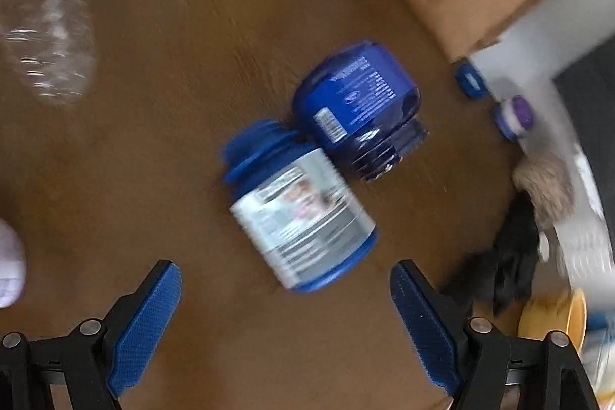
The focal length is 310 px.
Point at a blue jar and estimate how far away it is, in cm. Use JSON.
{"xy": [297, 210], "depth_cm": 16.0}
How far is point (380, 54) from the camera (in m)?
0.177
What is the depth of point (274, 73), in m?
0.251
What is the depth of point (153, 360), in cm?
15.3
